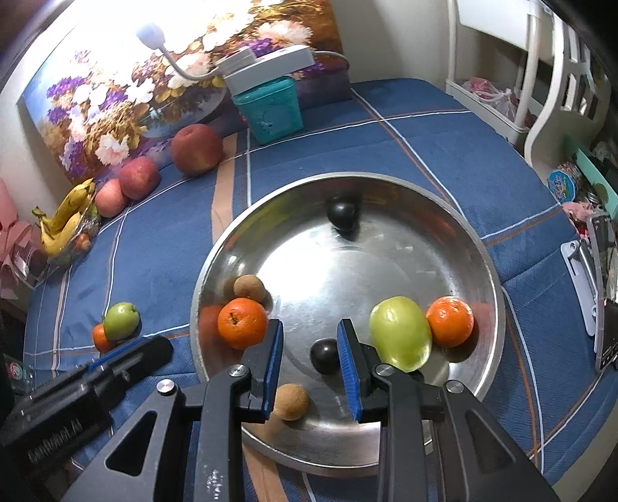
**Question:** Say the depth of the spot at (465, 414). (in cm) Round it.
**Answer:** 5 cm

**Question:** is the camera less than 10 cm away from the spot at (307, 235)
**Answer:** no

**Question:** Can you tell how far the spot at (425, 134) is from the camera? (in cm) Round it.
**Answer:** 25 cm

**Question:** how far away is the spot at (125, 265) from the camera in this shot
(in cm) Round it.
**Answer:** 26 cm

**Question:** The spot at (296, 359) — depth? (in cm) Round it.
**Answer:** 17 cm

